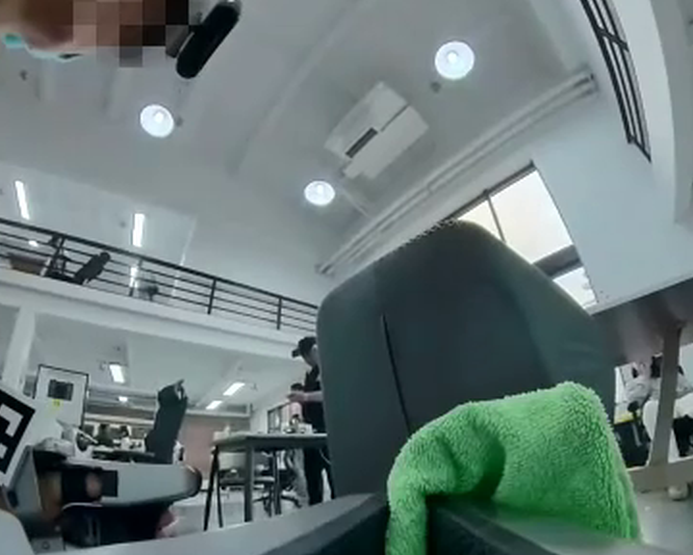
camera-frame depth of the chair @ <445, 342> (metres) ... 0.30
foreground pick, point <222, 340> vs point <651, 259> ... point <651, 259>
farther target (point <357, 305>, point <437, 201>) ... point <437, 201>
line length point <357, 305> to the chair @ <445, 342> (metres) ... 0.15
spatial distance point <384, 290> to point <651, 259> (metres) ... 3.63
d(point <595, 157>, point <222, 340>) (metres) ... 6.13
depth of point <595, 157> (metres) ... 3.06
